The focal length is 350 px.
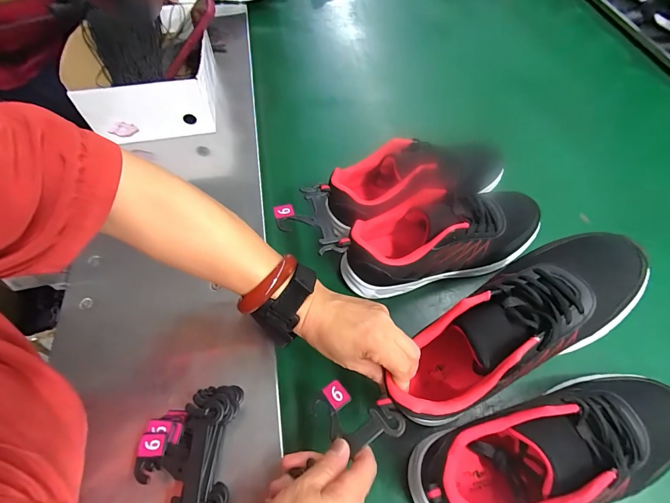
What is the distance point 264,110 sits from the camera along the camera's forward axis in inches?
28.00

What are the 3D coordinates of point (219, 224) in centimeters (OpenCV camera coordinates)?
(-9.8, -2.2, 29.4)

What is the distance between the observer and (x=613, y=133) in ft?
2.431

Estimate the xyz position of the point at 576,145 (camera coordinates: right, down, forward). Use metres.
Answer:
(0.533, -0.231, 0.774)

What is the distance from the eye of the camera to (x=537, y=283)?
0.313m

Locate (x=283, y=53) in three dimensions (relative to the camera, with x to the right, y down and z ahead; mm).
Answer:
(-112, -423, 763)

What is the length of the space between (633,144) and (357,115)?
1.887 feet

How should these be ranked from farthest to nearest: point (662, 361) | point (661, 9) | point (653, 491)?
point (661, 9) > point (662, 361) > point (653, 491)

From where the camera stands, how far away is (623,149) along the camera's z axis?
727mm

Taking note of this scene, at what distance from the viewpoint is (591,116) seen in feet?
2.506

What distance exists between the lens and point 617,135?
737 millimetres

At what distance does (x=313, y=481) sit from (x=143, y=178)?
0.263 m

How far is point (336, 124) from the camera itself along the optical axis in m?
0.650

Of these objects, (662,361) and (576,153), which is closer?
(662,361)

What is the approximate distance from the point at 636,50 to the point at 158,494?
1112 millimetres

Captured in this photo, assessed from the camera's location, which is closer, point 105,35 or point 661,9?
point 105,35

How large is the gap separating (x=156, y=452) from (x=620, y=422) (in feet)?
1.339

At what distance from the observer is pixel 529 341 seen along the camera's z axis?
10.71 inches

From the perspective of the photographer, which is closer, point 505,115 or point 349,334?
point 349,334

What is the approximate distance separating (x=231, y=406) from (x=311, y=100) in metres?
0.569

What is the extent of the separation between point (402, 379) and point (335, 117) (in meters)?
0.508

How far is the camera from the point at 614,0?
85.9cm

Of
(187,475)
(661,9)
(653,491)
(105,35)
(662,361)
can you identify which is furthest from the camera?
(661,9)
